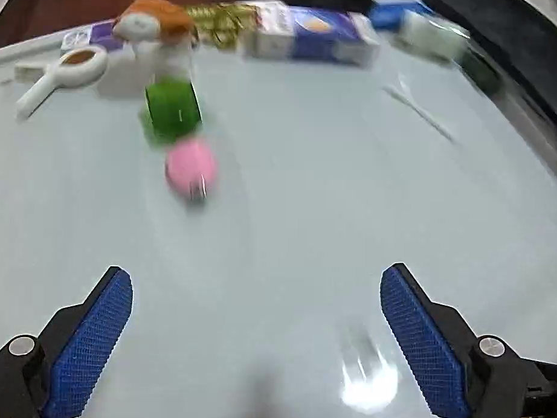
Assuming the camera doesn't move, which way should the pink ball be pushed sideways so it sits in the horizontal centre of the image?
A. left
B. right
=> B
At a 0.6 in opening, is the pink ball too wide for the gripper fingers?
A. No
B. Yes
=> B
